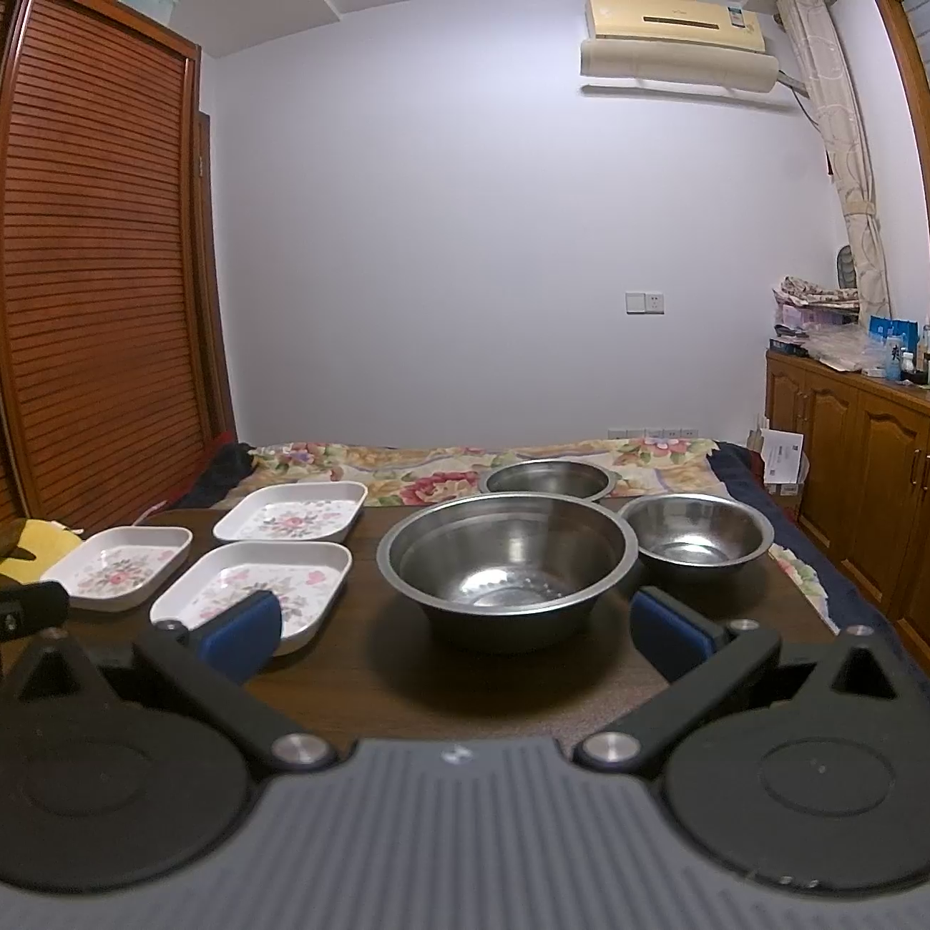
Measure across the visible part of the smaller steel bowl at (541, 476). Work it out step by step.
Physical span ≈ 13.3 cm
Edge pixels: (484, 473), (616, 483)
Span in the image = √((616 - 484)² + (483 - 473)²) = 132 px
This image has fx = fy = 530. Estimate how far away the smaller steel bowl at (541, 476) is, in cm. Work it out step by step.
Distance from the camera = focal length · physical span / span in the image = 530 · 13.3 / 132 = 53.4 cm
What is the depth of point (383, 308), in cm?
220.9
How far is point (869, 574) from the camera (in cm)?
127.8
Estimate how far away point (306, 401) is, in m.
2.381
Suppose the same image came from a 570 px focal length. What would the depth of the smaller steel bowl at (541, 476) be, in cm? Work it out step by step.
Distance from the camera = focal length · physical span / span in the image = 570 · 13.3 / 132 = 57.4 cm
